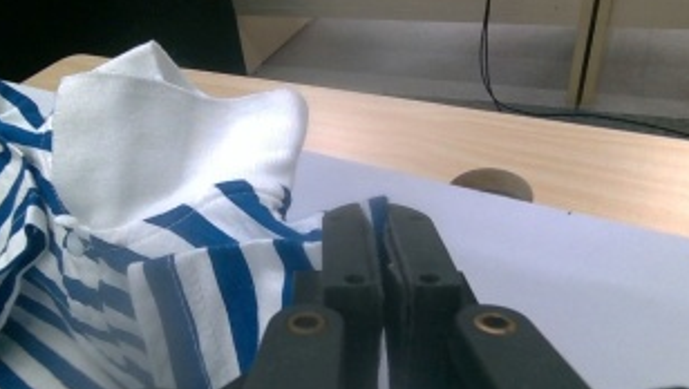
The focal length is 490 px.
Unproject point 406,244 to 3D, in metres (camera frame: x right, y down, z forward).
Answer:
(0.011, 0.009, 0.089)

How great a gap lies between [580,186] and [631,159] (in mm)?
38

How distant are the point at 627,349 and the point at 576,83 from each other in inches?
50.91

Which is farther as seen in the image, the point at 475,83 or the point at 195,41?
the point at 475,83

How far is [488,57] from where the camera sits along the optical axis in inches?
61.82

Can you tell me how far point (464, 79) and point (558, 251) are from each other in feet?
4.536

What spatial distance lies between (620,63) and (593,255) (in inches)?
57.06

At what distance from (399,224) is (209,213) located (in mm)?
66

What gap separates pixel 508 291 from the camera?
21.1cm

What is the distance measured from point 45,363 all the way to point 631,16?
131.9cm

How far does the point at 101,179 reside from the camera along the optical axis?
164 mm

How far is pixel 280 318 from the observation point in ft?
0.229

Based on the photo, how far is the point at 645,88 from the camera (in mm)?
1351

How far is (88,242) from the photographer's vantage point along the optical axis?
155 mm

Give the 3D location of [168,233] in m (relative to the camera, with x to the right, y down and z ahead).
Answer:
(-0.051, 0.011, 0.139)

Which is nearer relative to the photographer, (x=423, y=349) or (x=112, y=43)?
(x=423, y=349)

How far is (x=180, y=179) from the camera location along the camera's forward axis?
6.35 inches

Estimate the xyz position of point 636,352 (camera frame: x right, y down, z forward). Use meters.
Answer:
(0.109, 0.059, 0.182)

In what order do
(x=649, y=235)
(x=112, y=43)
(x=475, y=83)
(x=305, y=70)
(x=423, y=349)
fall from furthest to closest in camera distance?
(x=305, y=70), (x=475, y=83), (x=112, y=43), (x=649, y=235), (x=423, y=349)

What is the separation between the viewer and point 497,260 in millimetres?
224

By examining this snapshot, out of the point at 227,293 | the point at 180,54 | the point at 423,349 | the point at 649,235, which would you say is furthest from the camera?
the point at 180,54

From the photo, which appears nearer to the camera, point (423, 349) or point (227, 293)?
point (423, 349)

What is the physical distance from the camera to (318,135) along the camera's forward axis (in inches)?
14.36
